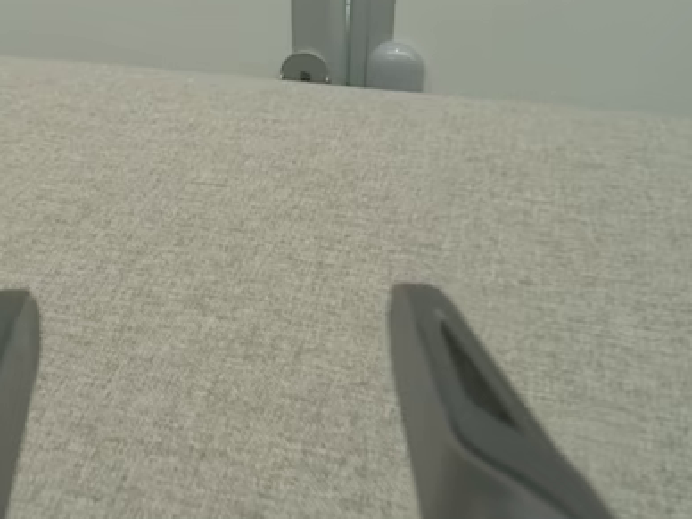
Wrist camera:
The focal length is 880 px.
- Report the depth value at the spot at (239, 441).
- 17.6 centimetres
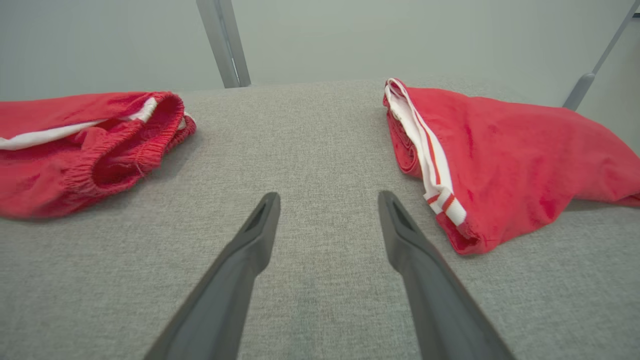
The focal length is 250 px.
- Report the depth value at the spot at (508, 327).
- 12.9 centimetres
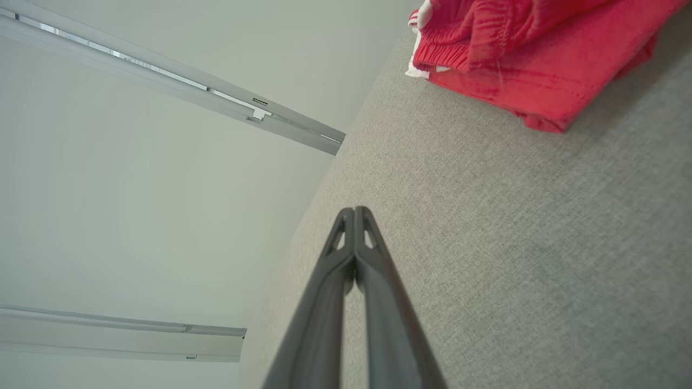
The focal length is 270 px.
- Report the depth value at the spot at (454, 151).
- 19.6 centimetres
